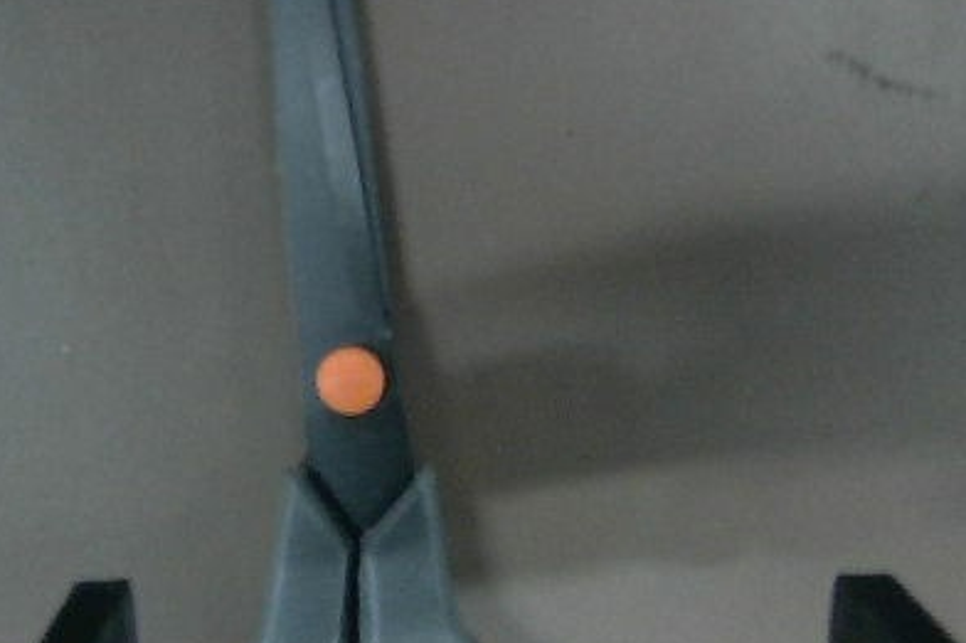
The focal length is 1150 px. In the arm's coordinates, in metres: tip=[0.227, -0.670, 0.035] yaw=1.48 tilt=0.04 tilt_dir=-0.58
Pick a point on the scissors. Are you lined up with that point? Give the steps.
Scissors: pixel (353, 471)
Spot straight below the gripper: (479, 534)
Gap right in the picture ≈ -0.019 m
Gap up in the picture ≈ 0.012 m
Picture right, in the arm's axes = (cos(yaw), sin(yaw)) = (cos(1.48), sin(1.48)) = (0.091, 0.996)
Picture up, in the arm's axes = (-sin(yaw), cos(yaw)) = (-0.996, 0.091)
Move = gap right * picture right + gap up * picture up = -0.019 * (0.091, 0.996) + 0.012 * (-0.996, 0.091) = (-0.014, -0.018) m
Target = tip + move = (0.227, -0.670) + (-0.014, -0.018) = (0.213, -0.688) m
Distance to move = sqrt((-0.014)^2 + (-0.018)^2) = 0.023 m
Lined up (within 0.02 m)? 0.023 >= 0.02, so no
